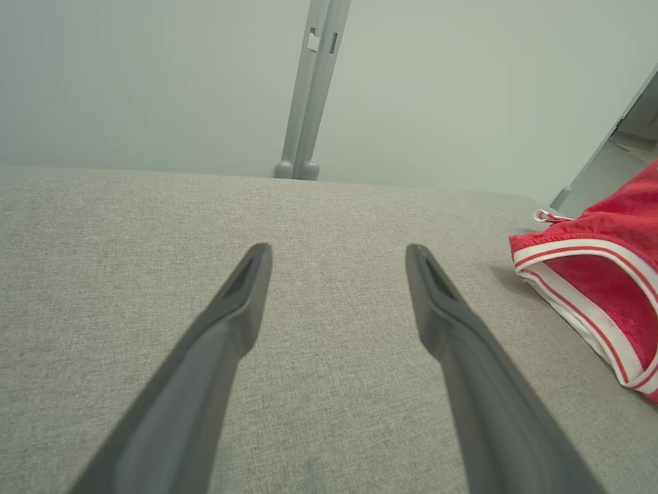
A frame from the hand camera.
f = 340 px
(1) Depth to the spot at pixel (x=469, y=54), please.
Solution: Depth: 27.0 in.
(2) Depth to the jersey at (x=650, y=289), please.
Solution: Depth: 10.8 in.
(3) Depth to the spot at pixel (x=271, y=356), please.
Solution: Depth: 8.4 in.
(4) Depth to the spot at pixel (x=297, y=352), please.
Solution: Depth: 8.6 in.
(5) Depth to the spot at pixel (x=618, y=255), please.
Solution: Depth: 11.4 in.
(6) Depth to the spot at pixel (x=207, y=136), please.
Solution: Depth: 23.7 in.
